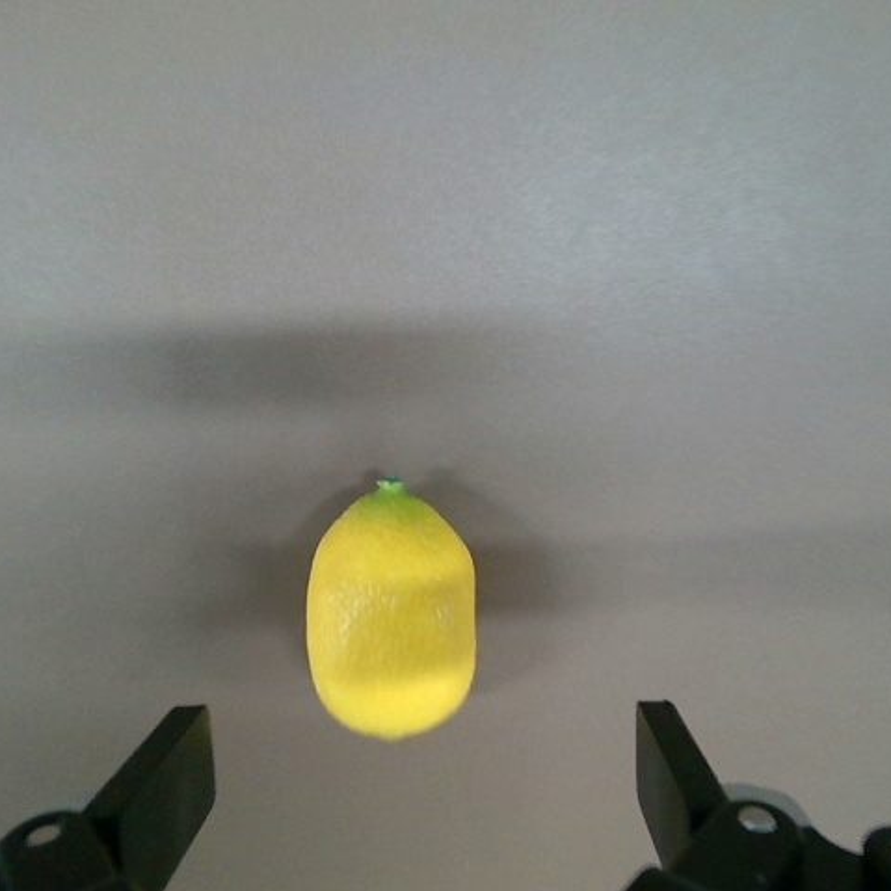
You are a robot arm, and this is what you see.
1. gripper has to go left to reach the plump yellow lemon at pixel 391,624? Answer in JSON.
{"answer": true}
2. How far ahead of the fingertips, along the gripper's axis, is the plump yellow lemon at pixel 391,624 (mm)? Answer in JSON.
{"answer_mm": 61}
